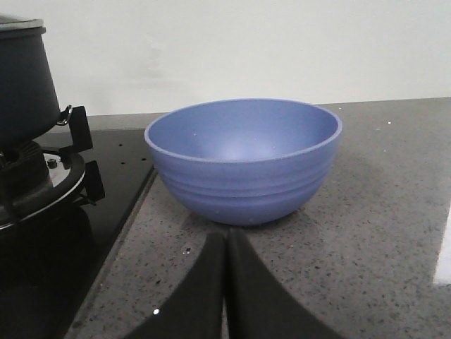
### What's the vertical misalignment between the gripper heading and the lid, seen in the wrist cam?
75 millimeters up

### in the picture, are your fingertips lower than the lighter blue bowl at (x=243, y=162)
yes

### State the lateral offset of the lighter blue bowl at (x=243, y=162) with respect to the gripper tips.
10 millimeters right

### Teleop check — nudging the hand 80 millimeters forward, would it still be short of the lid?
yes

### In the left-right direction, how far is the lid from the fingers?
158 millimeters left

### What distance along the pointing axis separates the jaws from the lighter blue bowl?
89 millimeters

